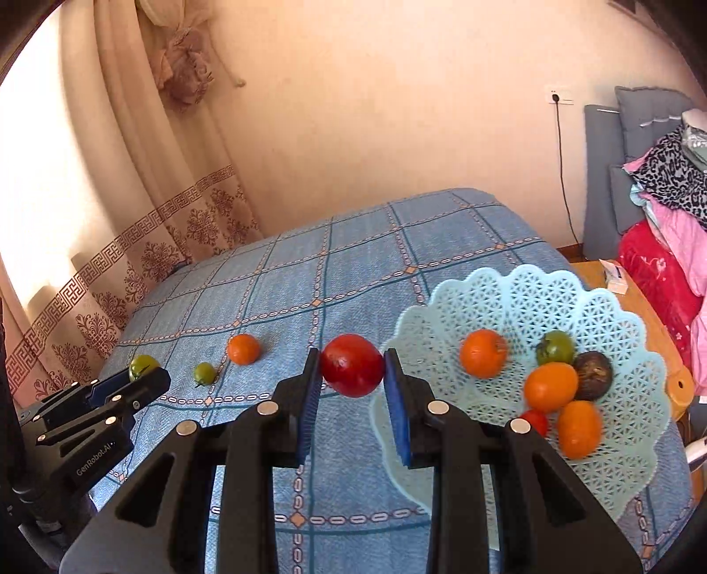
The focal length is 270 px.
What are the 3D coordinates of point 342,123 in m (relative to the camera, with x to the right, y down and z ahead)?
(-0.031, -0.670, 0.948)

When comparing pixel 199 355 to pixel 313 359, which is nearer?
pixel 313 359

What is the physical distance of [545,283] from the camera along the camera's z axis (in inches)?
7.62

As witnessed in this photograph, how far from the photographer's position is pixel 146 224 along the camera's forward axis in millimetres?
596

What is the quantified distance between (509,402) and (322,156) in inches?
43.63

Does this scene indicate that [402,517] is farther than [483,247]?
No

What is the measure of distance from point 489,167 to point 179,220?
1244 mm

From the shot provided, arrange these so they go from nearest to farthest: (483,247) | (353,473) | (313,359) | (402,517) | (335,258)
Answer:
(313,359) → (402,517) → (353,473) → (483,247) → (335,258)

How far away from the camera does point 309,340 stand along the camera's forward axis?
0.301 meters

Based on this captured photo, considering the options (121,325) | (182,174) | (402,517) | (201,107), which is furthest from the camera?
(201,107)

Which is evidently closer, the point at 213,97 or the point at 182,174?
the point at 182,174

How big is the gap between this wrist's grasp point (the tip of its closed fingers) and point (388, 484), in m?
0.110

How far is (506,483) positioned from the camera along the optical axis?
0.051 meters

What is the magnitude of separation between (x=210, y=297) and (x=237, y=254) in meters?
0.179

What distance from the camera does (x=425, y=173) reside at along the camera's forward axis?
3.454 feet

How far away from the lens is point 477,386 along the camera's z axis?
0.618 feet

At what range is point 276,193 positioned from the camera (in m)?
1.143

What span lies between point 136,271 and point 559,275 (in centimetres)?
86.5

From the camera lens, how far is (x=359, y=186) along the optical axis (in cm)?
111.1

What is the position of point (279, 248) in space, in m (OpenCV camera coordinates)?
(-0.143, -0.083, 0.532)

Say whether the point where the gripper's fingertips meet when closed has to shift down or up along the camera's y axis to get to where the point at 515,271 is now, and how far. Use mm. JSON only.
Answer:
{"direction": "up", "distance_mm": 53}

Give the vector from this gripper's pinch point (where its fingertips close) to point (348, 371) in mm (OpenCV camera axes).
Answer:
(-2, -2, -18)

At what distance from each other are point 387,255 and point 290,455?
0.339 m

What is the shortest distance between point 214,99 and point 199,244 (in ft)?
2.223

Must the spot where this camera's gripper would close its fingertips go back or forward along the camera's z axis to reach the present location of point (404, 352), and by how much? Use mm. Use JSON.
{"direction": "forward", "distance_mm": 52}

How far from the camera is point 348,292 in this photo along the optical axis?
351mm

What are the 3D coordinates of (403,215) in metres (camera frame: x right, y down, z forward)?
(0.095, -0.134, 0.468)
